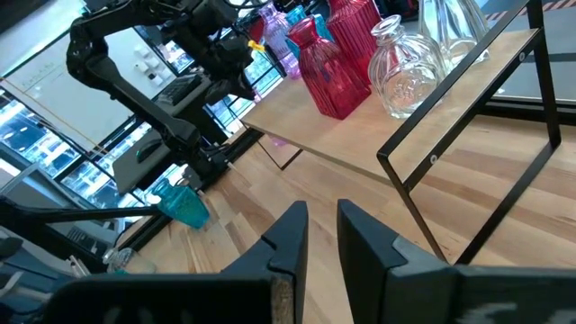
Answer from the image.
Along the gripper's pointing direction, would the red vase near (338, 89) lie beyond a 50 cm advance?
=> No
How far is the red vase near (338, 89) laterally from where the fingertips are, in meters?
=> Roughly 0.041 m right.
